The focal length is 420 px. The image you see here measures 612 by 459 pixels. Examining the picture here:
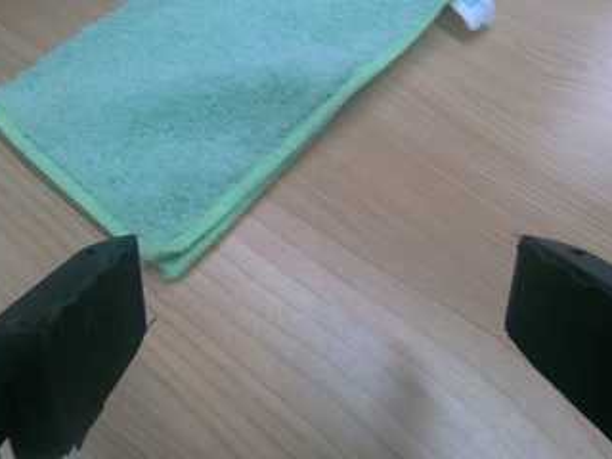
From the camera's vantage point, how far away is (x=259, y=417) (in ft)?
0.422

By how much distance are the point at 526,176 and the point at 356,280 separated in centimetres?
8.7

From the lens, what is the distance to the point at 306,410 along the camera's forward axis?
5.14 inches

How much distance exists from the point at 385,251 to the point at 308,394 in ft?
0.191

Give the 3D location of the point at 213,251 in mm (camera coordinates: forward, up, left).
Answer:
(154, -8, 35)

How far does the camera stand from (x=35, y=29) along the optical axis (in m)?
0.209

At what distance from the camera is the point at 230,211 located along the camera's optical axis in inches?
6.19

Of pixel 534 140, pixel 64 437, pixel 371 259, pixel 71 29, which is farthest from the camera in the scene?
pixel 71 29

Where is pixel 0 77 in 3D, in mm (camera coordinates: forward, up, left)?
(192, 73, 147)

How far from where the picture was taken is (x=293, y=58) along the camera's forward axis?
0.192 meters

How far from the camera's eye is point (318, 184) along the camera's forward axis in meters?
0.170

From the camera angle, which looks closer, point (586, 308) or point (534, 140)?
point (586, 308)

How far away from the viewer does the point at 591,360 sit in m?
0.075

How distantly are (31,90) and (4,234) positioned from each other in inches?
2.72

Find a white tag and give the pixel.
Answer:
(471, 8)

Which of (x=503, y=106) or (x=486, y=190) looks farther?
(x=503, y=106)

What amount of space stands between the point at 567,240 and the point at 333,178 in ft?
0.302

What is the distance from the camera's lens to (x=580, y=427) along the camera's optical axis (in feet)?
0.432
